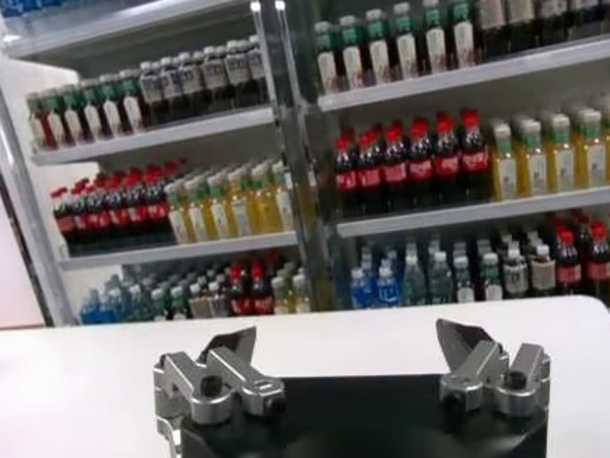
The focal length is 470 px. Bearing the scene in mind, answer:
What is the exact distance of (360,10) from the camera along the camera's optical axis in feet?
4.721

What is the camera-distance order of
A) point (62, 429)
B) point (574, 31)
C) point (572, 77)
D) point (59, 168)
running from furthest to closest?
point (59, 168) → point (572, 77) → point (574, 31) → point (62, 429)

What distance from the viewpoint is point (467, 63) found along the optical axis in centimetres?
117.5

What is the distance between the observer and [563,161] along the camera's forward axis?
1.128m

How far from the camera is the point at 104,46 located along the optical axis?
159.4 cm

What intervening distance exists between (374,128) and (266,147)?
410mm

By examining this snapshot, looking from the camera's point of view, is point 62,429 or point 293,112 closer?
point 62,429

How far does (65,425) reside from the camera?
1.593 feet

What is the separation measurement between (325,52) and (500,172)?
569 mm

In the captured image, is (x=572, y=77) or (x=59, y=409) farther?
(x=572, y=77)

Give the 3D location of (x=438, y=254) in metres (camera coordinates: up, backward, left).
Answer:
(-0.070, -1.267, -0.373)

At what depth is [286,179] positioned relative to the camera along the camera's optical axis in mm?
1238

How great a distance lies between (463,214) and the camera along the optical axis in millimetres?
1203

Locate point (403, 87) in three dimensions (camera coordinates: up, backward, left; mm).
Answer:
(368, -1196, -258)

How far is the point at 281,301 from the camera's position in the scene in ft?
4.700

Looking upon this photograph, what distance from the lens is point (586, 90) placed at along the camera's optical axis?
1.361 m

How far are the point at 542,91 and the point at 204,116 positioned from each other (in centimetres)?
103.2

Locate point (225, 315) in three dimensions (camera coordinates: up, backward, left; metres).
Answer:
(-0.277, -1.498, 0.250)

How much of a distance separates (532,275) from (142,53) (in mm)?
1478

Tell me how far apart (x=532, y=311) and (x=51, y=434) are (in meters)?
0.519

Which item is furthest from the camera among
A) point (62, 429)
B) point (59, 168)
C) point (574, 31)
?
point (59, 168)

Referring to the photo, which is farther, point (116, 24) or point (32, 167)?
point (32, 167)

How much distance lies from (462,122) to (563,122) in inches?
9.67
